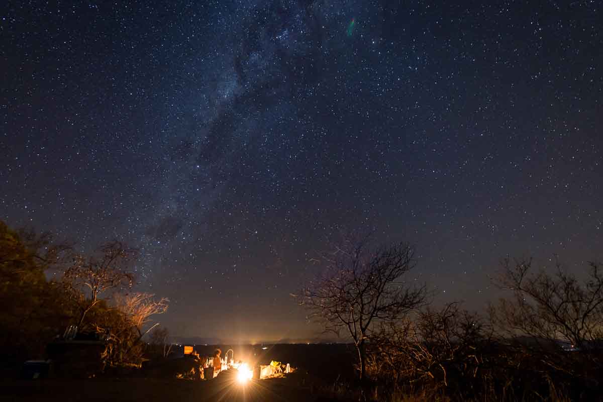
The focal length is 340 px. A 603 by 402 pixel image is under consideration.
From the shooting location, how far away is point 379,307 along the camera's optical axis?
12.9 metres

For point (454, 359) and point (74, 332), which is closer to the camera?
point (454, 359)

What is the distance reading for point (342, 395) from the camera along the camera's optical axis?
8.65 meters

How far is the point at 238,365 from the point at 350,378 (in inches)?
796

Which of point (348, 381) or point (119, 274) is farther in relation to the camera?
point (119, 274)

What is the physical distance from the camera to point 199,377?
65.6ft

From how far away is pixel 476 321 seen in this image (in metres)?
10.6

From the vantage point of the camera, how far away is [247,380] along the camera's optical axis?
67.9 feet

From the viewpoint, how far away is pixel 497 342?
10.3 m

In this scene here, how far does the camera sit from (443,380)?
9555 mm

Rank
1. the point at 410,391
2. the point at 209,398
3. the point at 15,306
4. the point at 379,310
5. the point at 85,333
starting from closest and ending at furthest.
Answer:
the point at 410,391 < the point at 209,398 < the point at 379,310 < the point at 85,333 < the point at 15,306

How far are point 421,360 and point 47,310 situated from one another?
26980 millimetres

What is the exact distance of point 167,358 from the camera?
23719 mm

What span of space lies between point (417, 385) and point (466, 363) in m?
1.88

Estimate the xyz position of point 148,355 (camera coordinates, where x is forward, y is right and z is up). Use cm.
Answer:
(2983, -1325, -1334)

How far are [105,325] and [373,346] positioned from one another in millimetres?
17689

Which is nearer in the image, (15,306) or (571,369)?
(571,369)

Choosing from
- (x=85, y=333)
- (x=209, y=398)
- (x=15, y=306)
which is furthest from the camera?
(x=15, y=306)

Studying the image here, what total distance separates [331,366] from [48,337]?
20.8m

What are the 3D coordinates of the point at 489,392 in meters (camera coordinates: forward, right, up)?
(9.34, 5.09, -5.19)

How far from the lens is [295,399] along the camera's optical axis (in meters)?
9.56

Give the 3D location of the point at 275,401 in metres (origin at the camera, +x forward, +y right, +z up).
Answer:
(9.80, -0.75, -5.71)

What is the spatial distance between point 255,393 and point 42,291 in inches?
882
